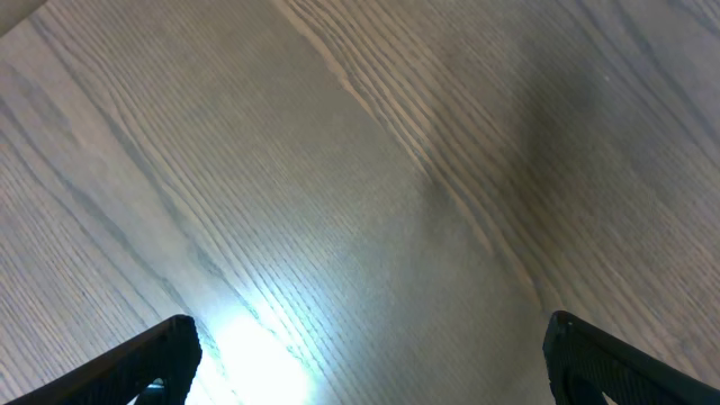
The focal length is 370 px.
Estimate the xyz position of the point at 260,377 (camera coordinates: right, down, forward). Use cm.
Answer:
(-8.8, 15.0, 31.2)

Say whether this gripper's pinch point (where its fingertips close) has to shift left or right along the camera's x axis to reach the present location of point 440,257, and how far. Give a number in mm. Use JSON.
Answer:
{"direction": "right", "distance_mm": 69}

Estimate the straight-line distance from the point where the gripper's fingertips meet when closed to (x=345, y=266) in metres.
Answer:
0.224

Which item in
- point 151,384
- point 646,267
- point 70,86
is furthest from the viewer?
point 70,86

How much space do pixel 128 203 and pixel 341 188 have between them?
0.635 feet

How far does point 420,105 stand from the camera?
328 millimetres

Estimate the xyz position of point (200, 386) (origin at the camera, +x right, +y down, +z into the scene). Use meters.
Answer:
(-0.140, 0.158, 0.314)

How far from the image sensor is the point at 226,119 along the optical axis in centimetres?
33.2

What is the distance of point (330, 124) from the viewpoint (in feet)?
1.080

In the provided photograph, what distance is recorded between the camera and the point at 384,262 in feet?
1.042

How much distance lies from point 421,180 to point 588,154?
150 mm

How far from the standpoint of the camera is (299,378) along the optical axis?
0.311 meters

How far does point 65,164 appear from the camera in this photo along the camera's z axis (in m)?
0.333

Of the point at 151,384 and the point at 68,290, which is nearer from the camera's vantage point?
the point at 151,384

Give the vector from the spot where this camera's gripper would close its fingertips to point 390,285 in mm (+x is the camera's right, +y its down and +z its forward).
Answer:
(26, 37, 220)

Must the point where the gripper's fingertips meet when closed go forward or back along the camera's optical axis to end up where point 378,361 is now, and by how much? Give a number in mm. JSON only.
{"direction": "forward", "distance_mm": 215}

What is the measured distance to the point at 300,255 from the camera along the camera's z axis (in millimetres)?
320

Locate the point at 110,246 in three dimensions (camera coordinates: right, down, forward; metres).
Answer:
(-0.226, 0.039, 0.326)

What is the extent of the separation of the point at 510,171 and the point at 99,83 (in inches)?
15.20

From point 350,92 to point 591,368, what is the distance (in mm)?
295

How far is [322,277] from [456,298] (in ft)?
0.383

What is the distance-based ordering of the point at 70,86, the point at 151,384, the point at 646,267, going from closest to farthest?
1. the point at 151,384
2. the point at 646,267
3. the point at 70,86

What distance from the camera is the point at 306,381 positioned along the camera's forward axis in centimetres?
31.1

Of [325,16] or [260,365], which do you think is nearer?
[260,365]

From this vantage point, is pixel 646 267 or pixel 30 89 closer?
pixel 646 267

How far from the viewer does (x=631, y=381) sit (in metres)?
0.065

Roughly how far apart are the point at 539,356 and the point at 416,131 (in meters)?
0.220
